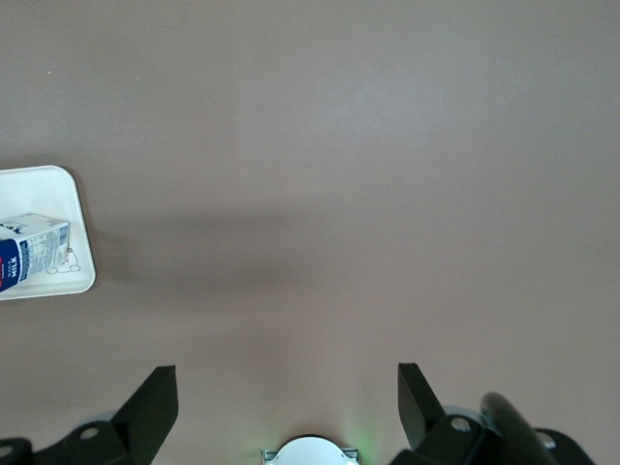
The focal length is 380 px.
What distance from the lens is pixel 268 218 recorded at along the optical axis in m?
0.627

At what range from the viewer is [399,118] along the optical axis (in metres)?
0.592

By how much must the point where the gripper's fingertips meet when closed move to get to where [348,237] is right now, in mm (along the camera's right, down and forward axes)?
(71, -53, 469)

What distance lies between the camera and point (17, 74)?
58.1cm

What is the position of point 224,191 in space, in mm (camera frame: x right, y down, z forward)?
(-145, -70, 618)

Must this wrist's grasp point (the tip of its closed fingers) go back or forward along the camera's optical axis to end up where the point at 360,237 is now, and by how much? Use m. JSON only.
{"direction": "forward", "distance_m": 0.469}

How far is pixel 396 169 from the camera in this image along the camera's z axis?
0.608m

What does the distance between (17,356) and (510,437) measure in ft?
2.783

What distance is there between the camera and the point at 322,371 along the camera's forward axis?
685 millimetres

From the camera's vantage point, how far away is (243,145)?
60.2 cm

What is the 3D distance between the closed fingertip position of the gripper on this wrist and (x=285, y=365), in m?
0.551

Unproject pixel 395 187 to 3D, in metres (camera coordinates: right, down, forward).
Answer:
(0.136, -0.076, 0.614)

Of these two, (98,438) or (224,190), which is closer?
(98,438)

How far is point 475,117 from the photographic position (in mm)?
590

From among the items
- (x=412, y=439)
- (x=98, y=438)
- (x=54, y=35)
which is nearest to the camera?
(x=98, y=438)

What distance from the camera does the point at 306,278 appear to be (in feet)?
2.125

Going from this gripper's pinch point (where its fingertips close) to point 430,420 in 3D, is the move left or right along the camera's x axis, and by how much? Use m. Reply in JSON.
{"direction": "right", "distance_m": 0.047}

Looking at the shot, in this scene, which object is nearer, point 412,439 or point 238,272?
point 412,439

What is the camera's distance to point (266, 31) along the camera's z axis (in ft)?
1.859

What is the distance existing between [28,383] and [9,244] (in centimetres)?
34.4

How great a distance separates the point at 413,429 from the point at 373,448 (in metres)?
0.692

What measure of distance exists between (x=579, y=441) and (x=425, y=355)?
1.167 feet

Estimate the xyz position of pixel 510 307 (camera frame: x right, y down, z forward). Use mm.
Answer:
(348, 130, 656)

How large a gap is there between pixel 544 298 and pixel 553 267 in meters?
0.057

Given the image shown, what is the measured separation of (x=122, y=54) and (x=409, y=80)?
44.6 cm

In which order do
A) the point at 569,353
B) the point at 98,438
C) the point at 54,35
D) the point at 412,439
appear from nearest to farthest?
1. the point at 98,438
2. the point at 412,439
3. the point at 54,35
4. the point at 569,353

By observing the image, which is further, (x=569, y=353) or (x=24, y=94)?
(x=569, y=353)
